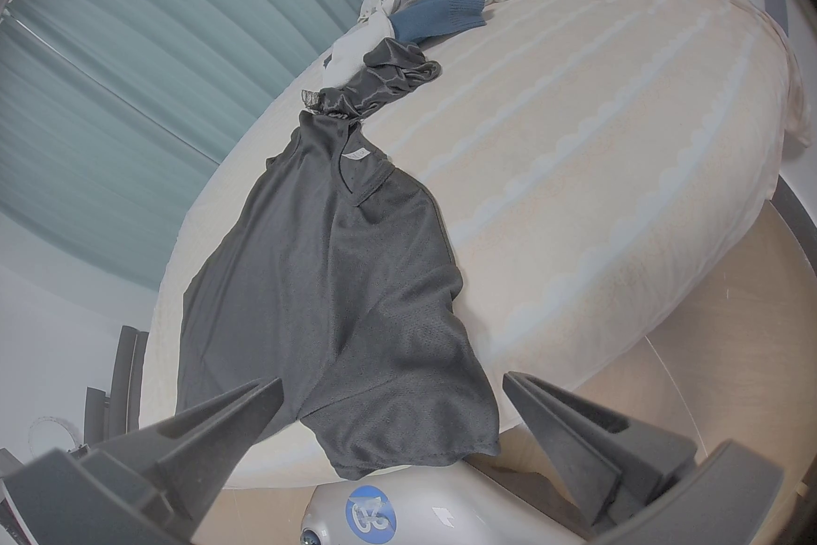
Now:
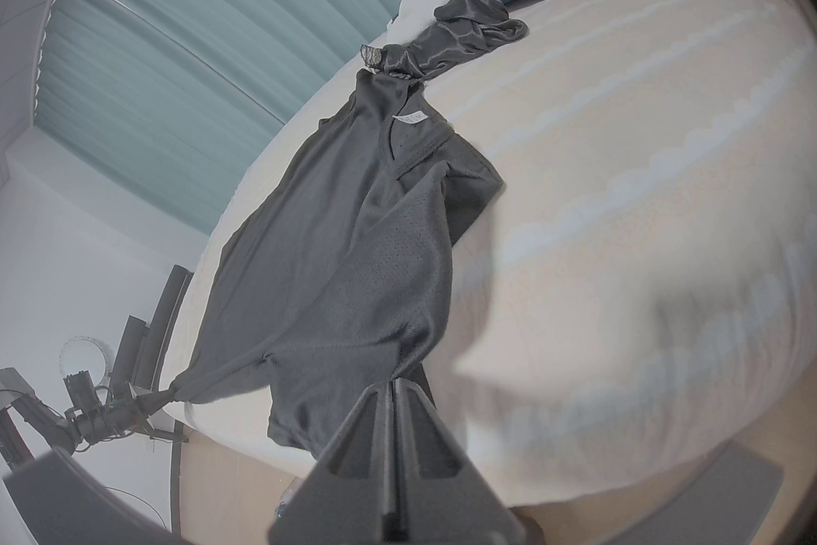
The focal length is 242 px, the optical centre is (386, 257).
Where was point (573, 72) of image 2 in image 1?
[477, 106]
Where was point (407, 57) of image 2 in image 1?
[343, 99]
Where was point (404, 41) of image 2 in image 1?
[338, 84]
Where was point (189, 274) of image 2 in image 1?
[140, 333]
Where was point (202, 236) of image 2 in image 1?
[147, 291]
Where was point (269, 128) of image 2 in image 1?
[203, 170]
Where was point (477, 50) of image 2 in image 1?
[401, 91]
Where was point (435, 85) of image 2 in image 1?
[371, 124]
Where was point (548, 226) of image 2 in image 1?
[469, 221]
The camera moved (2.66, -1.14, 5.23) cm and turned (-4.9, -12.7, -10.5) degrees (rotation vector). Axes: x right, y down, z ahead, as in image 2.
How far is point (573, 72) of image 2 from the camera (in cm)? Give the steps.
In image 1: (477, 106)
Lens distortion: too large to triangulate
Depth by eye ≈ 12.7 cm
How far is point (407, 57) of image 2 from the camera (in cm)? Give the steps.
In image 1: (343, 99)
Lens distortion: too large to triangulate
Depth by eye ≈ 27.1 cm
